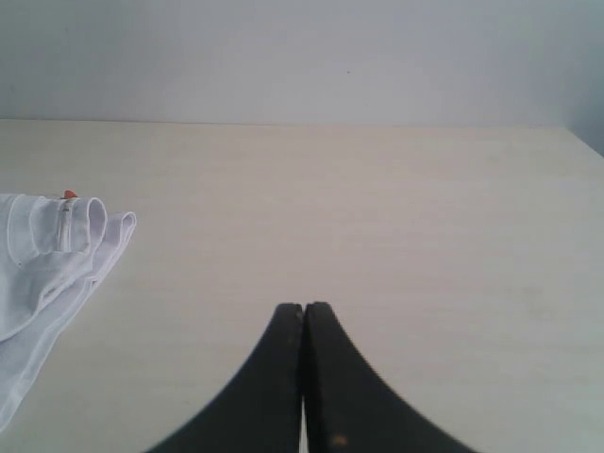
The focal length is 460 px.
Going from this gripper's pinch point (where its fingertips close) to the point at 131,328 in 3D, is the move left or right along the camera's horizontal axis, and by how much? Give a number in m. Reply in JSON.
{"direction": "left", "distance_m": 0.122}

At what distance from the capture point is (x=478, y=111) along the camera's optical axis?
64.4 centimetres

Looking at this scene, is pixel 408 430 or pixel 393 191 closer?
pixel 408 430

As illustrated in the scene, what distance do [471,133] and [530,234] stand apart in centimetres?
22.8

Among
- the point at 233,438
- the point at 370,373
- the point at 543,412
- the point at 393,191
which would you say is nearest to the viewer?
the point at 233,438

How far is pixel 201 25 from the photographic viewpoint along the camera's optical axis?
1.880 feet

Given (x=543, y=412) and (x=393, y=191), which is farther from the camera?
(x=393, y=191)

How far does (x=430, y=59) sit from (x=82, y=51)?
1.447 ft

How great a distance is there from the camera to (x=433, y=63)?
603 mm

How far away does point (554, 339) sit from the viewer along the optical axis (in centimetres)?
34.5

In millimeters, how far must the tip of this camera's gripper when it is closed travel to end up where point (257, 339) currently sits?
226

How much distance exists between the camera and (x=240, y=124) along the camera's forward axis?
652 millimetres

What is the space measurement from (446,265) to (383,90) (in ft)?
0.993

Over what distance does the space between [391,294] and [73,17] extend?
0.496 meters

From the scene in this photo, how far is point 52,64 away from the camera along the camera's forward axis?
0.599 metres

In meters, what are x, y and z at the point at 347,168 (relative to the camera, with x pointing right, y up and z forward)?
(0.056, 0.049, 0.551)

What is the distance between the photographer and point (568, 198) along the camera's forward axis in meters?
0.509

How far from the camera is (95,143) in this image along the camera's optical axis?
1.911ft

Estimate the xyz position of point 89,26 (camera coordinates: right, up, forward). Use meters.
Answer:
(-0.257, 0.223, 0.572)

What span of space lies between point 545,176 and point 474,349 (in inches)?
11.91

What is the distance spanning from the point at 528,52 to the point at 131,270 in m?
0.535

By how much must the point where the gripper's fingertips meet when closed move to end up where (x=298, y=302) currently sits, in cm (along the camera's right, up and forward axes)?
(-0.1, -4.1, 24.7)

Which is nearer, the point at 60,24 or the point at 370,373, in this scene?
the point at 370,373

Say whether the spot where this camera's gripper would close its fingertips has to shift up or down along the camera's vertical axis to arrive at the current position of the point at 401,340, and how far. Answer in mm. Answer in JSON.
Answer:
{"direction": "down", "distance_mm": 63}

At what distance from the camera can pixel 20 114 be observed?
25.21 inches

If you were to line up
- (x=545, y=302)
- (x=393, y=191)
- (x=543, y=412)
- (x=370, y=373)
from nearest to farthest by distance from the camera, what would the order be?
(x=370, y=373) < (x=543, y=412) < (x=545, y=302) < (x=393, y=191)

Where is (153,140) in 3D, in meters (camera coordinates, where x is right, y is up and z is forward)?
(-0.188, 0.089, 0.595)
